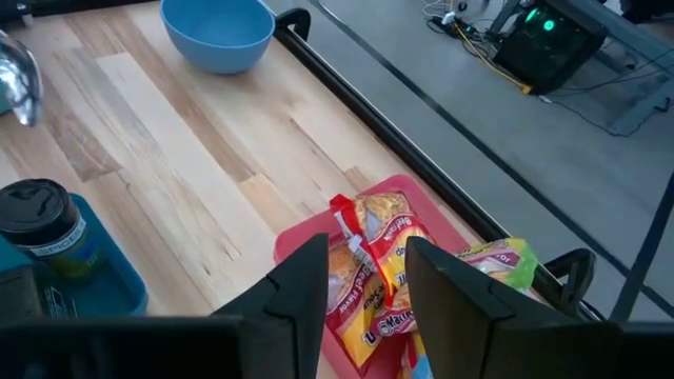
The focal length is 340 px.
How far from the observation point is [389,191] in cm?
39.0

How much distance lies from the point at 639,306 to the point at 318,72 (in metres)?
1.992

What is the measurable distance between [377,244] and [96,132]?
351 mm

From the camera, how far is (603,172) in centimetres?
220.5

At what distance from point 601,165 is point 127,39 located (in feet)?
8.828

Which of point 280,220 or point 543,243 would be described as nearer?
point 280,220

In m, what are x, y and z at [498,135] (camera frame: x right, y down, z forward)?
(1.006, -0.344, 2.121)

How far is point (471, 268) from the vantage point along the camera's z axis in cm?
7.8

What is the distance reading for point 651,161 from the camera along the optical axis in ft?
7.967

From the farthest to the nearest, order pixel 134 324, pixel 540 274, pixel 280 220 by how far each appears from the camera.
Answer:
pixel 540 274, pixel 280 220, pixel 134 324

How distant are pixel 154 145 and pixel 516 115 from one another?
242.0cm

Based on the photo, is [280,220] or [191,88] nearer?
[280,220]

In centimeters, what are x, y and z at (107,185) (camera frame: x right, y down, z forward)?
(-24.7, -0.5, 36.7)

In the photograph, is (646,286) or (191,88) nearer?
(191,88)

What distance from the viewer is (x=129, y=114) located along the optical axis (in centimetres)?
42.5

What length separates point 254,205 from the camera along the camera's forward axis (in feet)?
1.319

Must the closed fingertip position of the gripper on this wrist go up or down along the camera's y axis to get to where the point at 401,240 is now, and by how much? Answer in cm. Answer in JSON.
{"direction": "down", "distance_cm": 3.1}

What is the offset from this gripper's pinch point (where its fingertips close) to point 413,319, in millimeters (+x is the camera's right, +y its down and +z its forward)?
(54, 90, 177)

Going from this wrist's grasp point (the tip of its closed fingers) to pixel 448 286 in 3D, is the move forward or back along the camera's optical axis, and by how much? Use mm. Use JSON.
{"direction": "back", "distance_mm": 36}

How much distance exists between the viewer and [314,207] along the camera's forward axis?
0.423m

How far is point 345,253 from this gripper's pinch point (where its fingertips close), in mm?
235

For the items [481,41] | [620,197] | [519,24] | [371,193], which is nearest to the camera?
[371,193]

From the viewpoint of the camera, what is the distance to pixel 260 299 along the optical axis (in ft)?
0.211

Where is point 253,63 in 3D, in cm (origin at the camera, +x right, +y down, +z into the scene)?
(-12.2, -18.5, 49.7)

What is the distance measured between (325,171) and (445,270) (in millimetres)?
386

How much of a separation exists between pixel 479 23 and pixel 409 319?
10.502 ft

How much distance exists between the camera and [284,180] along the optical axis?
434 mm
